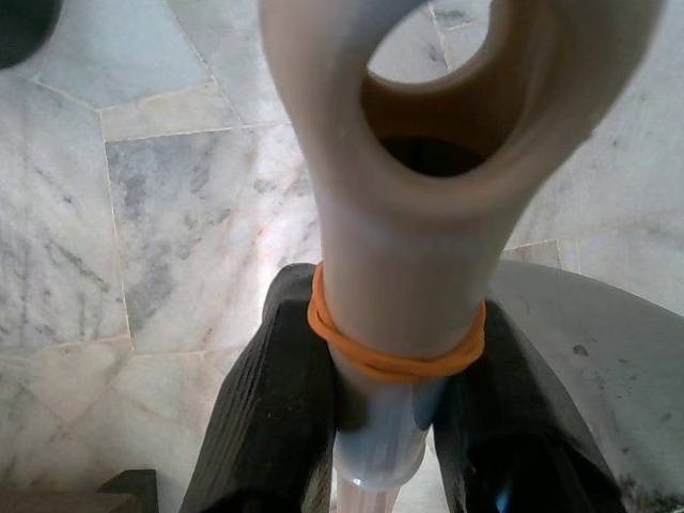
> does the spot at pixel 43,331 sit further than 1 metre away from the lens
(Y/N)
N
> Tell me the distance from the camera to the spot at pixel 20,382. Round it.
Around 0.74 metres.
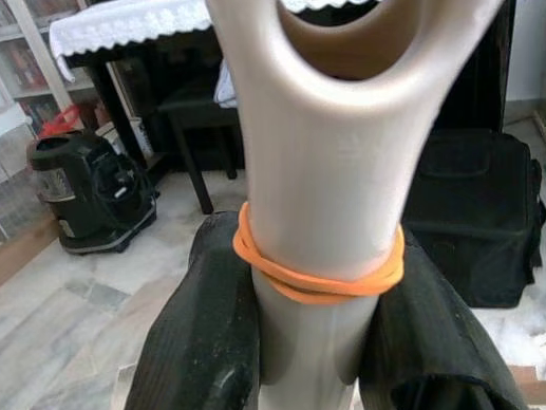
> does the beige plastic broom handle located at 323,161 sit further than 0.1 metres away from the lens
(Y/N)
N
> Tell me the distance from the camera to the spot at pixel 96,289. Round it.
Around 1.39 metres.
